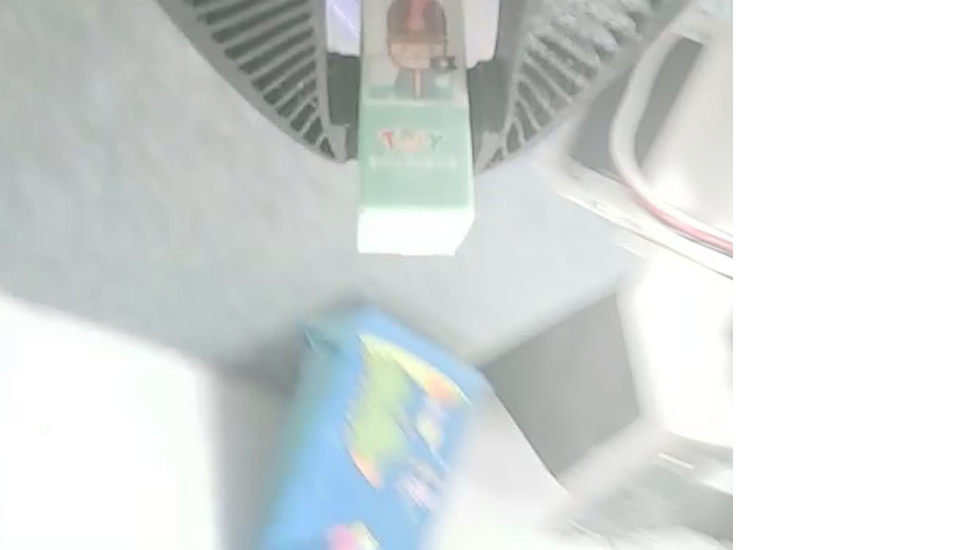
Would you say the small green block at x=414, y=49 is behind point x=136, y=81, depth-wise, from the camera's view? No.
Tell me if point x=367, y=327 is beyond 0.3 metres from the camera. Yes.
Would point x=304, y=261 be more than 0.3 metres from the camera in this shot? Yes.
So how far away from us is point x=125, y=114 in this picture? 0.410 metres from the camera.
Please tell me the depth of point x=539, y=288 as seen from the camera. I'd say 0.664 metres.
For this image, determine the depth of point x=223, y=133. It's about 0.435 metres away.
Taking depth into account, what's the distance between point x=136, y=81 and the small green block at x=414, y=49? Estimated: 0.308 metres.
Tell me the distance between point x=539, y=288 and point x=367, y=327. 0.171 metres
